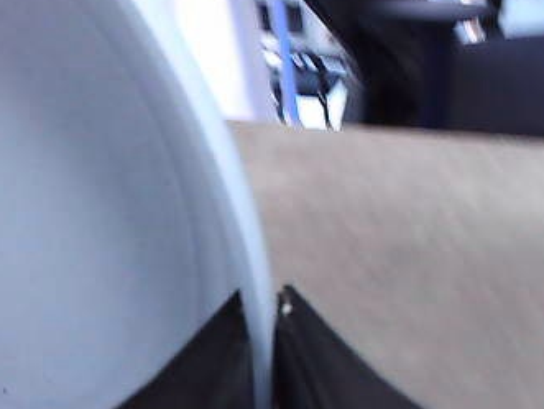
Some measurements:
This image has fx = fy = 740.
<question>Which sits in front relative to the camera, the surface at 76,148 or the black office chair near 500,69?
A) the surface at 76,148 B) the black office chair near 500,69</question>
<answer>A</answer>
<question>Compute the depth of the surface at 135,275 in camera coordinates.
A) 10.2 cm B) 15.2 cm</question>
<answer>B</answer>
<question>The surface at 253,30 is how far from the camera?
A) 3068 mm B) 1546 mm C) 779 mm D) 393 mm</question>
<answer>B</answer>
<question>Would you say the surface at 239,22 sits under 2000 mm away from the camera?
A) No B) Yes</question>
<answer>B</answer>
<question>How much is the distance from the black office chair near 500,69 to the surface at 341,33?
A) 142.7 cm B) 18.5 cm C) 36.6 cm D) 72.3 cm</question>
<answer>C</answer>
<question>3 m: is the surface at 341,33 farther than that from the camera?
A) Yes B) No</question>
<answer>B</answer>
